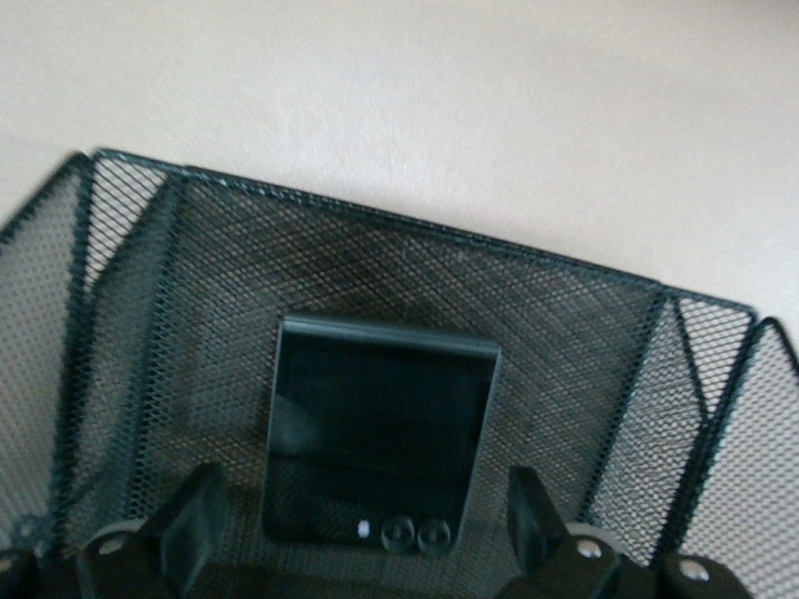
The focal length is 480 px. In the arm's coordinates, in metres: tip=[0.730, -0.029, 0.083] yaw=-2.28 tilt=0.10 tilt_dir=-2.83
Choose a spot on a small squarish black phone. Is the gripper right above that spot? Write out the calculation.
Small squarish black phone: at (381, 424)
Going straight down, the gripper lands at: (369, 459)
Error right in the image ≈ 0.005 m
Error up in the image ≈ 0.013 m
Image right, in the arm's axes = (cos(yaw), sin(yaw)) = (cos(-2.28), sin(-2.28)) = (-0.651, -0.759)
Image up, in the arm's axes = (-sin(yaw), cos(yaw)) = (0.759, -0.651)
Move = error right × image right + error up × image up = 0.005 × (-0.651, -0.759) + 0.013 × (0.759, -0.651) = (0.007, -0.012) m
New position = tip + move = (0.730, -0.029) + (0.007, -0.012) = (0.737, -0.041) m
Distance to move = √(0.007² + (-0.012)²) = 0.014 m
Lined up (within 0.02 m)? 0.014 < 0.02, so yes
